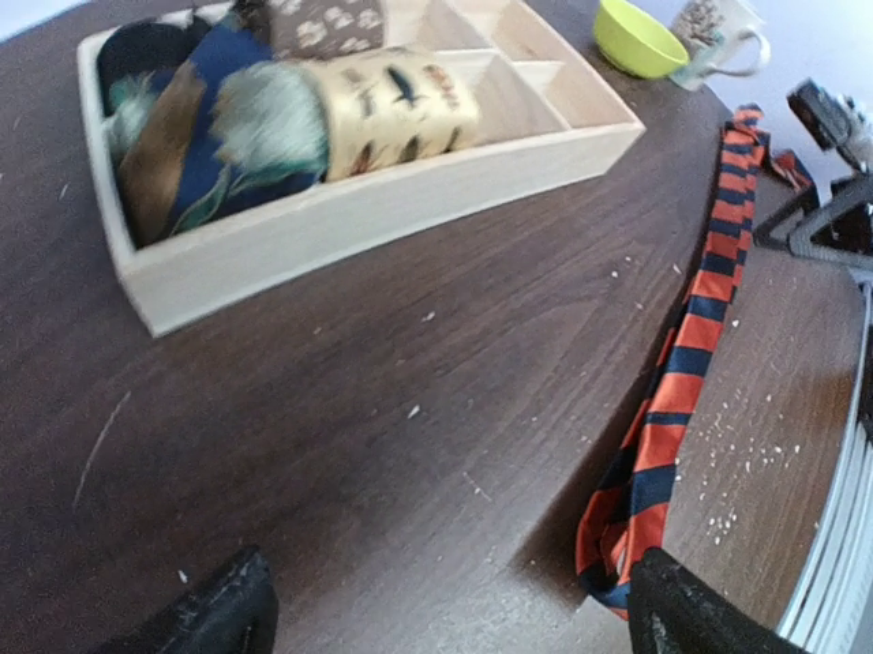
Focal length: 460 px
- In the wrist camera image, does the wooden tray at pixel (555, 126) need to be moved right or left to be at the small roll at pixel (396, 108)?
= left
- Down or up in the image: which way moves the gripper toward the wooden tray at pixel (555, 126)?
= up
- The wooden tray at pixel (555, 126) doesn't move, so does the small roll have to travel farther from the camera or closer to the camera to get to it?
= farther
